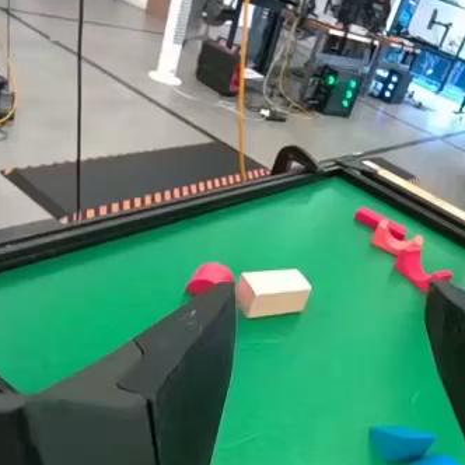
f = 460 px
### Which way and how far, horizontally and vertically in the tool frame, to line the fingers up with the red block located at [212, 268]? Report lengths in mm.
79 to the left, then 114 down

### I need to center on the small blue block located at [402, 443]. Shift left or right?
right

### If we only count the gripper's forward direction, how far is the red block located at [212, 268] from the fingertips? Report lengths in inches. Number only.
10.6

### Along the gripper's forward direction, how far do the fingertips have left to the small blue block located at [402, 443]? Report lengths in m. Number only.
0.141

